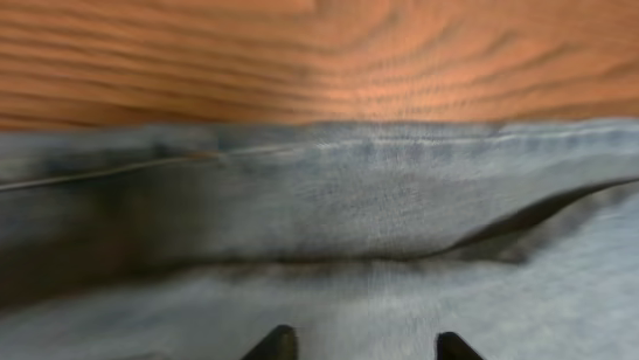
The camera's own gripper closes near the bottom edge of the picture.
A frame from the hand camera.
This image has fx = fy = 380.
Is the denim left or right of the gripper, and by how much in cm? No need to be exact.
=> left by 8 cm
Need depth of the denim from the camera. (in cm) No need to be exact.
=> 17 cm
